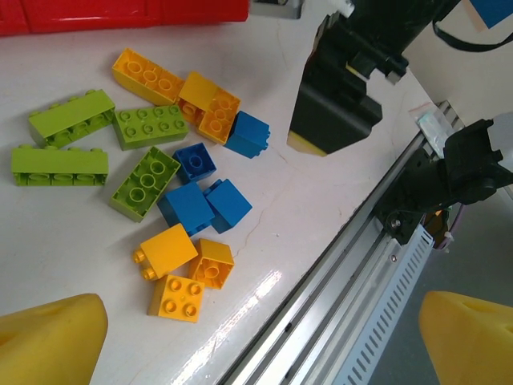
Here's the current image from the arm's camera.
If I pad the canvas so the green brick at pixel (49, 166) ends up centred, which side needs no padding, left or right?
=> right
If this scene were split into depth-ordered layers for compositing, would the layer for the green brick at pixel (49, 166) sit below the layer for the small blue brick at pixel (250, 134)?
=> no
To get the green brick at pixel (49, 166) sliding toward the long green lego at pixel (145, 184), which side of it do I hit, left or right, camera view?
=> left
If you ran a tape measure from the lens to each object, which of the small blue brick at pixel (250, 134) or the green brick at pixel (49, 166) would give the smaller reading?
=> the green brick
